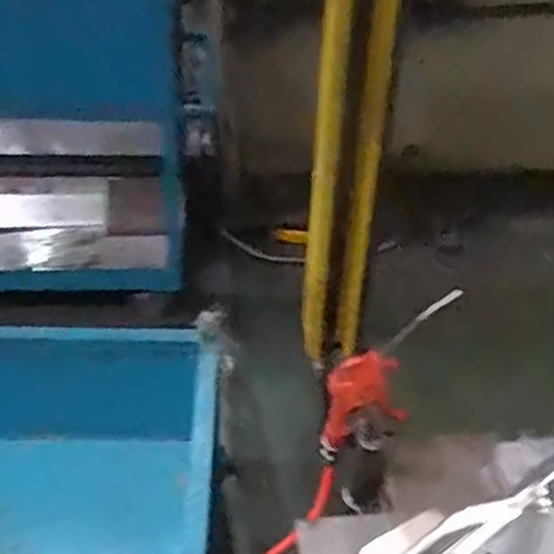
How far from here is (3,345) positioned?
63.64 inches

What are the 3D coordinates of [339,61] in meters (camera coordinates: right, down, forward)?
(0.053, -0.185, 0.590)

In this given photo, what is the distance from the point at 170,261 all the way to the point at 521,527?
6.556ft

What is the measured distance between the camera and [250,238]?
2780 millimetres

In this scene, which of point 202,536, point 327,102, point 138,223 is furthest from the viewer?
point 138,223

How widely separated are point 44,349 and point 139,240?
904 mm

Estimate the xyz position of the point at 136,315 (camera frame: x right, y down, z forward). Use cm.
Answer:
(-47.7, 12.9, 238.8)

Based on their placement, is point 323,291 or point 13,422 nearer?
point 323,291

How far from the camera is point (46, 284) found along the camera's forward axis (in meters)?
2.37

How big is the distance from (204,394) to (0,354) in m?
0.48

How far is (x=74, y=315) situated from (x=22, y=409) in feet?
2.30

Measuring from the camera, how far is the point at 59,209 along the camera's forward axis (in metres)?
2.54

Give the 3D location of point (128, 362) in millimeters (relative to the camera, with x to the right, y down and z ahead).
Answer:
(-350, 201, 1672)

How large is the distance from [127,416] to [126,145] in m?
1.33

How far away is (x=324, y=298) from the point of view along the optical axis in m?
0.73

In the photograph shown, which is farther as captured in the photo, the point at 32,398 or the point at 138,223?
the point at 138,223

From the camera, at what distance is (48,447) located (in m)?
1.68

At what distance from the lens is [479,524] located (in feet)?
1.37

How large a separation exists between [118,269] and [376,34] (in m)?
1.98

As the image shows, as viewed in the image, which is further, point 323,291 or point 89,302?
point 89,302

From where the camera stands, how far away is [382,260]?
9.552 feet

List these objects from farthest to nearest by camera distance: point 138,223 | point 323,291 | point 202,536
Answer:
point 138,223
point 202,536
point 323,291

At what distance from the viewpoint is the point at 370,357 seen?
67.9 cm
